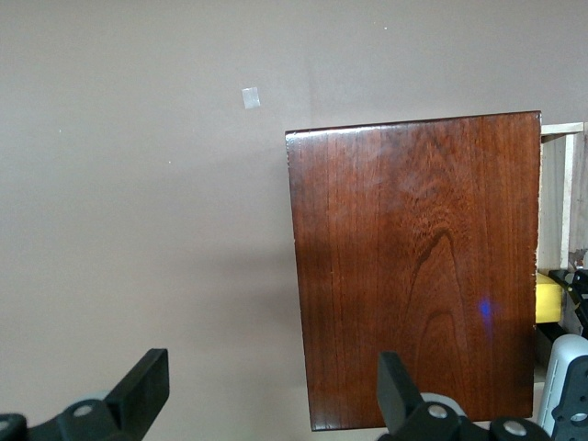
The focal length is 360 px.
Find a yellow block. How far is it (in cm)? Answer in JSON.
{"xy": [548, 310], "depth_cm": 40.3}
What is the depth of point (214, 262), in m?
0.598
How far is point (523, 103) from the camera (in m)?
0.539
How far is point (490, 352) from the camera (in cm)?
39.0
